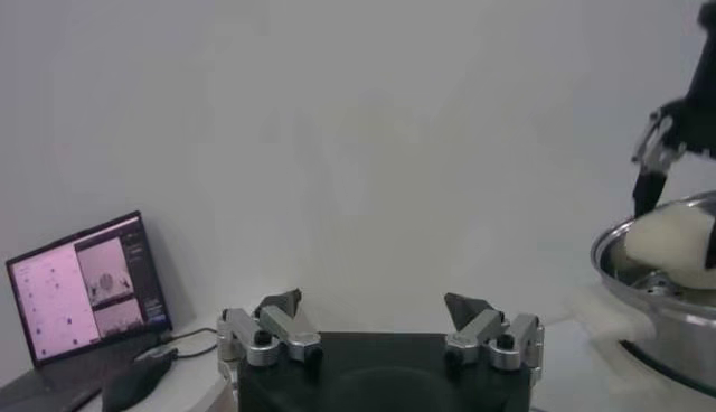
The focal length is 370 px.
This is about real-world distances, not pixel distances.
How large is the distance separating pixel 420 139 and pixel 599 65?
11.97 inches

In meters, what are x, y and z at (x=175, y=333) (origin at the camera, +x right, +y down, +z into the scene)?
(-0.370, 0.251, 0.731)

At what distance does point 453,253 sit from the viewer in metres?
0.676

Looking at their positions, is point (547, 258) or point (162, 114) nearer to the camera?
point (547, 258)

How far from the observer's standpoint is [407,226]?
2.238 ft

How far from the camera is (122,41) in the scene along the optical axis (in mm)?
721

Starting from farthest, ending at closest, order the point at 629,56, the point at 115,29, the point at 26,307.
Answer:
the point at 26,307 > the point at 115,29 > the point at 629,56

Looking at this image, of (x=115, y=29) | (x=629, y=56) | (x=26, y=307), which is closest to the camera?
(x=629, y=56)

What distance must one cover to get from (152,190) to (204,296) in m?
0.244

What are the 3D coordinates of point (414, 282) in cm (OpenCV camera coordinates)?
(10.4, 14.2, 69.6)

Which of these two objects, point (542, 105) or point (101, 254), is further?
point (101, 254)

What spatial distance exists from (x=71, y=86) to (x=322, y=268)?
644 millimetres

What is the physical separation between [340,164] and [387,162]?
0.087 m

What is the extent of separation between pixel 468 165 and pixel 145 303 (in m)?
0.696

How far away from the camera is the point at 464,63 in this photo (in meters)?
0.619

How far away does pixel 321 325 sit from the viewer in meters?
0.740

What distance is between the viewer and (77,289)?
785 millimetres

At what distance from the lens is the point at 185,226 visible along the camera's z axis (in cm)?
75.8

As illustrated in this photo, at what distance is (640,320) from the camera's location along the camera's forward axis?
0.306 meters

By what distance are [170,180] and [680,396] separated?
0.819m

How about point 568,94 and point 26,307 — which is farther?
point 26,307

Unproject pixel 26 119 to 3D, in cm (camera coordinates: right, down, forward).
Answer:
(-71.8, -19.0, 78.5)

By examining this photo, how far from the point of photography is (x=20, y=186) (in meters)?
0.812
